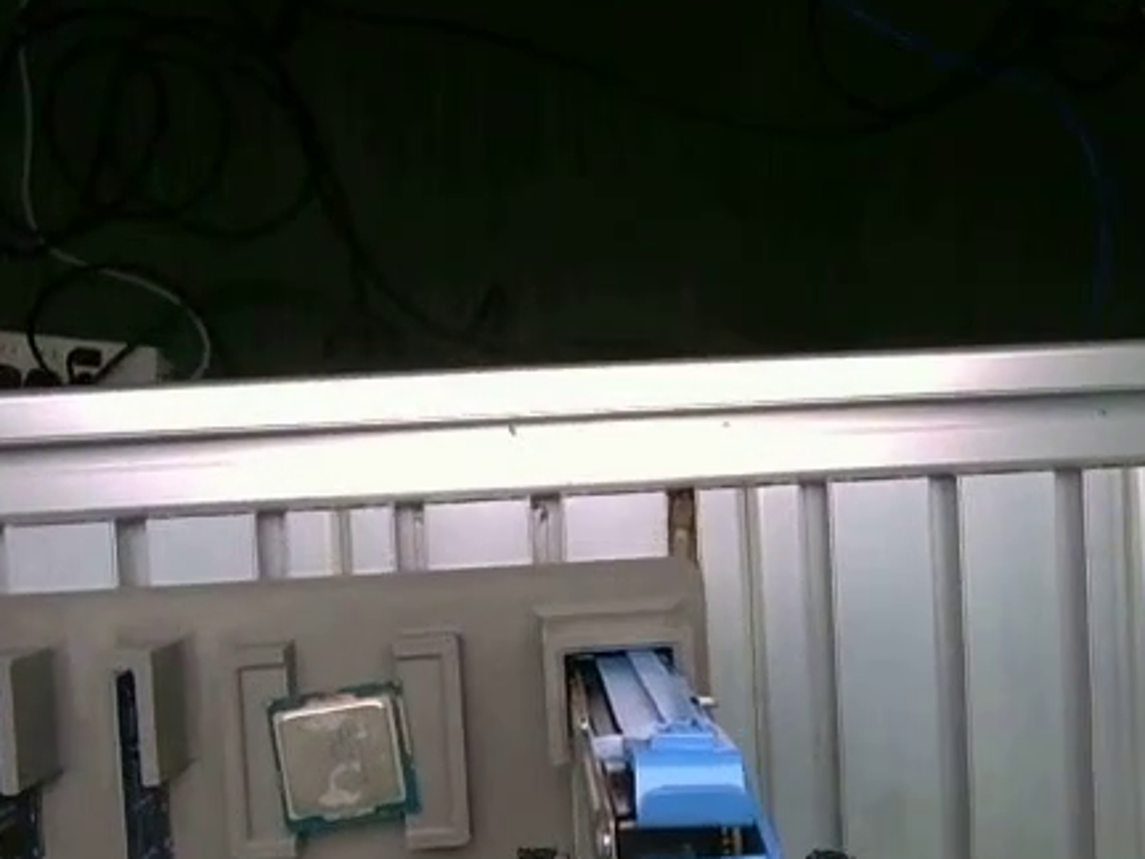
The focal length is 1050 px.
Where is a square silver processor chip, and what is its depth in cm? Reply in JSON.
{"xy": [345, 759], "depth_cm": 28.5}
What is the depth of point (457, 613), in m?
0.298
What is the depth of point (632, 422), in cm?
31.0
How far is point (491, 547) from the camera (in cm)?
30.6
